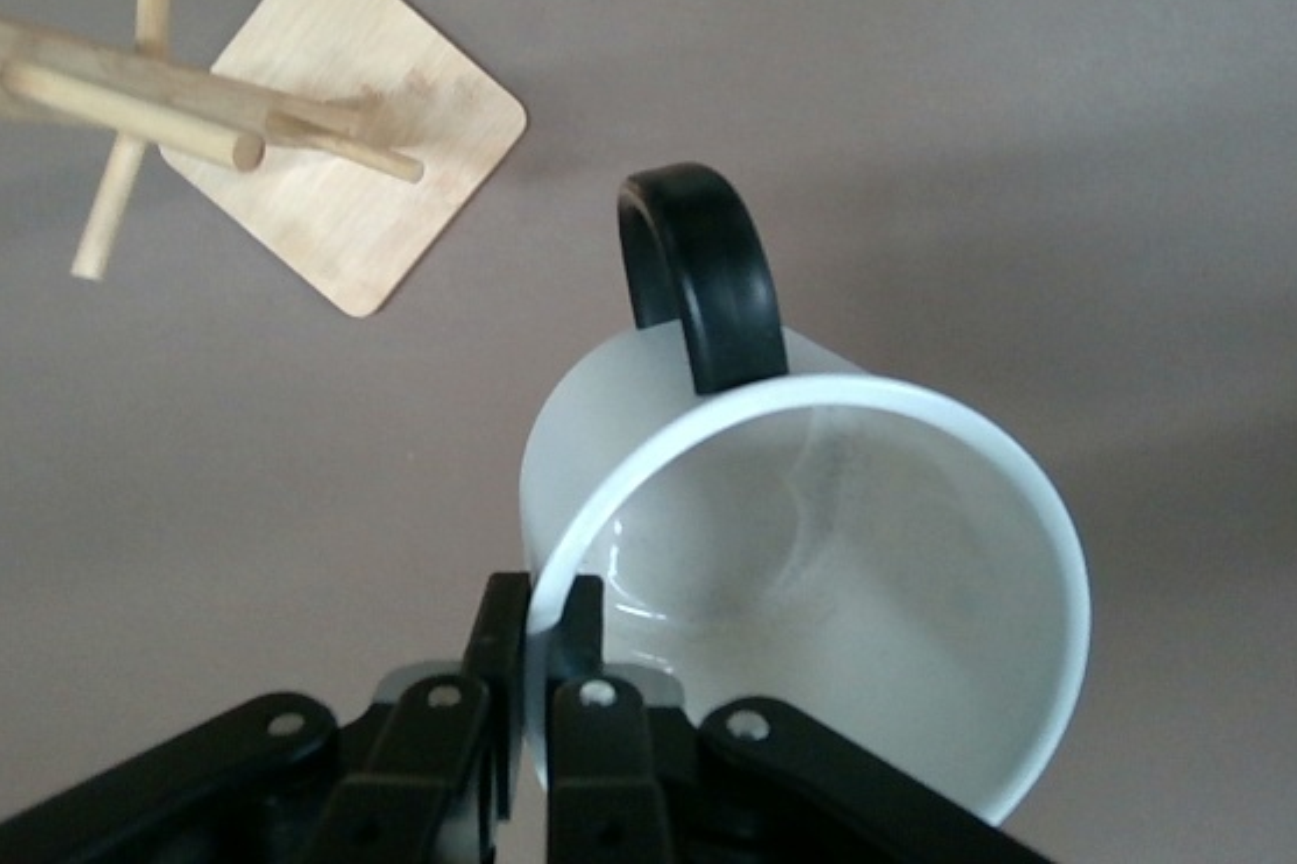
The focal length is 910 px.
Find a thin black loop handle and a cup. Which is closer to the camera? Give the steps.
Thin black loop handle: pixel (692, 248), depth ≈ 14.5 cm
Cup: pixel (811, 532), depth ≈ 22.7 cm
Compare the depths: 14.5 < 22.7
Answer: thin black loop handle
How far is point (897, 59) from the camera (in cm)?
51.5
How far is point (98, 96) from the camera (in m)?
0.218
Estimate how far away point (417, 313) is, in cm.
54.8
